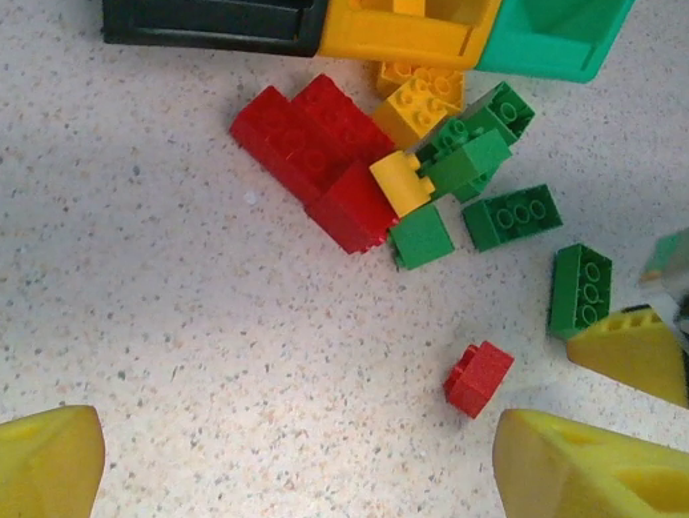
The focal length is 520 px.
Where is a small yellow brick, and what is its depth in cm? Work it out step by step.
Location: (403, 187)
Edge pixels: (388, 155), (418, 207)
Span in the image = sqrt((418 - 388)^2 + (207 - 155)^2) = 60 px
Actual span ≈ 3.2 cm
Depth = focal length * actual span / span in the image = 520 * 3.2 / 60 = 27.7 cm
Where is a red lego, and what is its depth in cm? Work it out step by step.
Location: (480, 372)
Edge pixels: (456, 407), (495, 348)
Span in the image = sqrt((495 - 456)^2 + (407 - 348)^2) = 71 px
Actual span ≈ 4.1 cm
Depth = focal length * actual span / span in the image = 520 * 4.1 / 71 = 30.0 cm
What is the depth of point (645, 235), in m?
0.42
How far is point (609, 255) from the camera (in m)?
0.40
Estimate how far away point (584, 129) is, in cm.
42.9
